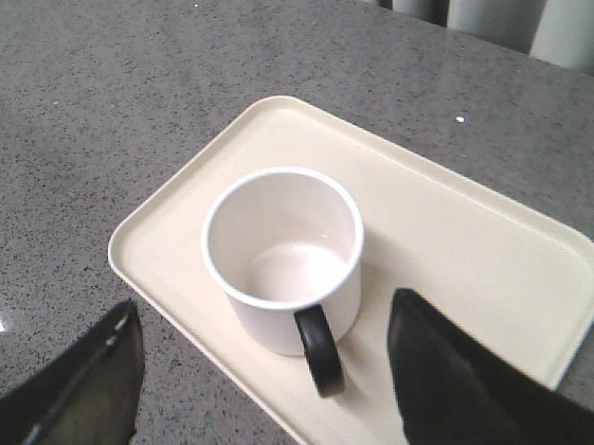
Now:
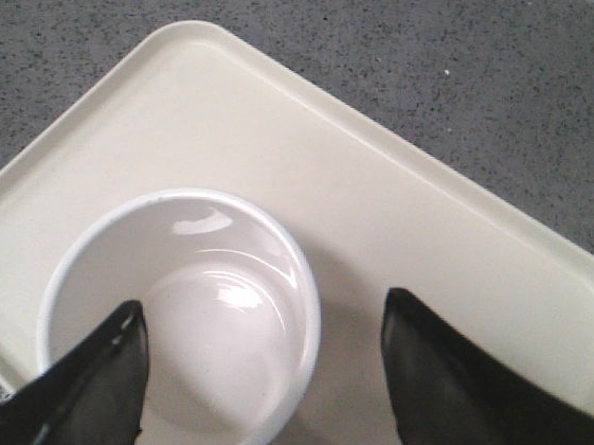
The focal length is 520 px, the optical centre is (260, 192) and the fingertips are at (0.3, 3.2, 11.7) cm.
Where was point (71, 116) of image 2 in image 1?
[202, 155]
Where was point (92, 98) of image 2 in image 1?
[215, 144]
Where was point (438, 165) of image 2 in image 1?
[455, 176]
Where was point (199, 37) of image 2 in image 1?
[283, 106]
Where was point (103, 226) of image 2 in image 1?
[227, 197]
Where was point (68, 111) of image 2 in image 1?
[200, 153]
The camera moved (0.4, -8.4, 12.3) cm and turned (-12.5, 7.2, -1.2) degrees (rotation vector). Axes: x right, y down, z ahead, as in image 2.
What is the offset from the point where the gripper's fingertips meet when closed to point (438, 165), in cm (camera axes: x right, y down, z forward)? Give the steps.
Same point in image 1: (455, 176)
Lens distortion: small
Without the rotation = (455, 176) rotated by (12.5, -7.2, 1.2) degrees = (389, 66)
Disparity in y = 66 − 165 = -99 px
Pixels from centre = 66 − 192 = -126 px
Depth = (focal length × move down − pixels from centre × move ahead) / disparity = (520 × (-8.4) − (-126) × 12.3) / (-99) = (-4368 − (-1549.8)) / (-99) = -2818.2 / (-99) = 28.5 cm
Right of the camera = (x − centre x) × depth / focal length = (438 − 260) × 28.5 / 520 = 9.8 cm
Down from the camera = (y − centre y) × depth / focal length = (165 − 192) × 28.5 / 520 = -1.5 cm
Offset = (right, down, depth) − fingertips = (9.8, -1.5, 28.5) − (0.3, 3.2, 11.7) = (9.5, -4.7, 16.8) cm
Between the fingers? no
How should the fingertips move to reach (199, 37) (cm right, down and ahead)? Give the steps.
Same point in image 1: (283, 106)
Lens distortion: small
Without the rotation = (283, 106) rotated by (12.5, -7.2, 1.2) degrees = (220, -18)
Disparity in y = -18 − 37 = -55 px
Pixels from centre = -18 − 192 = -210 px
Depth = (focal length × move down − pixels from centre × move ahead) / disparity = (520 × (-8.4) − (-210) × 12.3) / (-55) = (-4368 − (-2583)) / (-55) = -1785 / (-55) = 32.5 cm
Right of the camera = (x − centre x) × depth / focal length = (199 − 260) × 32.5 / 520 = -3.8 cm
Down from the camera = (y − centre y) × depth / focal length = (37 − 192) × 32.5 / 520 = -9.7 cm
Offset = (right, down, depth) − fingertips = (-3.8, -9.7, 32.5) − (0.3, 3.2, 11.7) = (-4.1, -12.9, 20.8) cm
Between the fingers? no
